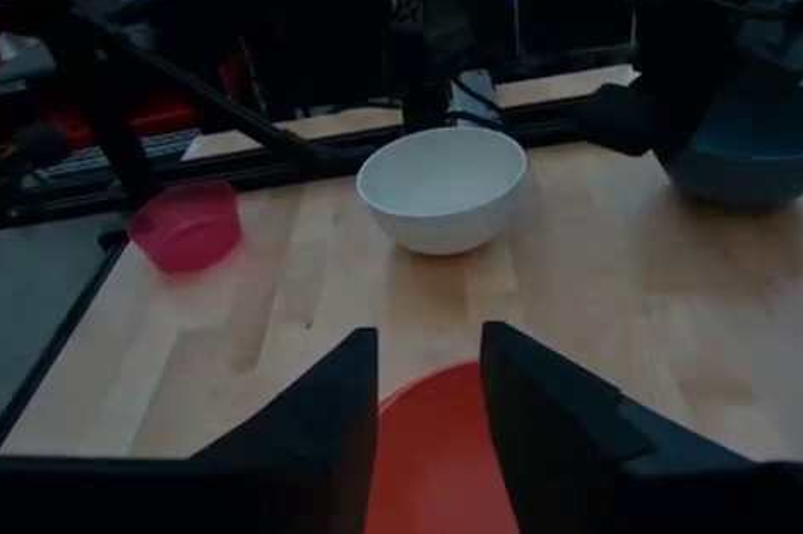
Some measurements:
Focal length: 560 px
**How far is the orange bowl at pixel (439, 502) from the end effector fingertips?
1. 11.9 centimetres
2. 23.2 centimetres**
2

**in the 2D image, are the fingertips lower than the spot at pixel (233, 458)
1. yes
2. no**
2

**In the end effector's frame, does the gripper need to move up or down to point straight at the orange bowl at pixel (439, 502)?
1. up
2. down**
2

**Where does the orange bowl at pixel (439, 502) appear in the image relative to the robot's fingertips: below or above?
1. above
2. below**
2

